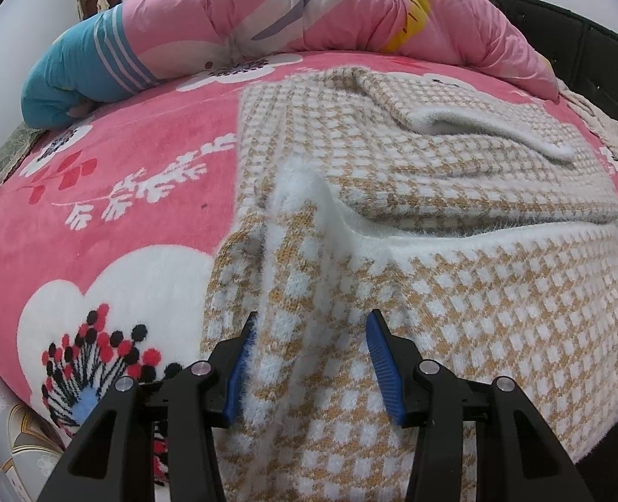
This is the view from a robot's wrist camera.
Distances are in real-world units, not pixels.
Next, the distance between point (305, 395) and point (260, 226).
~3.0 inches
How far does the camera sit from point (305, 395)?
~3.6 inches
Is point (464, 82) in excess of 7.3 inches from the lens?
yep
